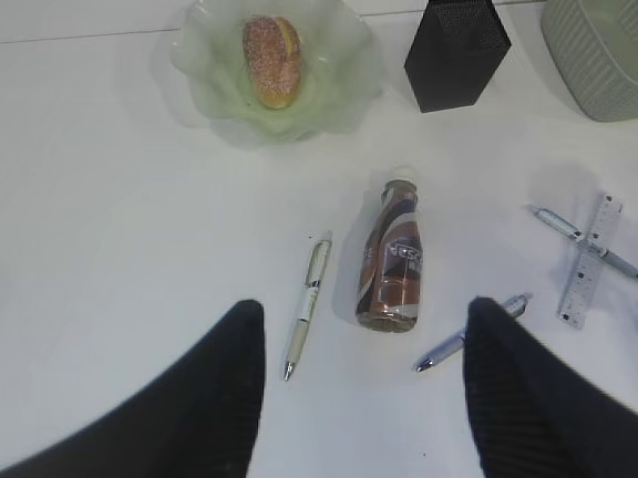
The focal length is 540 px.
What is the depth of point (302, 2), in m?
0.633
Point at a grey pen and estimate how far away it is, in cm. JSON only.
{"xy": [321, 251], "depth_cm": 53.9}
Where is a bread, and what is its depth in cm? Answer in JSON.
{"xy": [271, 43], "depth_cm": 56.9}
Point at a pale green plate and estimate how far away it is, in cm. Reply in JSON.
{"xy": [340, 52], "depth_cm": 63.1}
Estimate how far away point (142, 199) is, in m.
0.540
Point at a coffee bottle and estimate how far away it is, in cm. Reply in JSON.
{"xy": [390, 278], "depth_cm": 48.8}
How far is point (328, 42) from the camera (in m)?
0.638
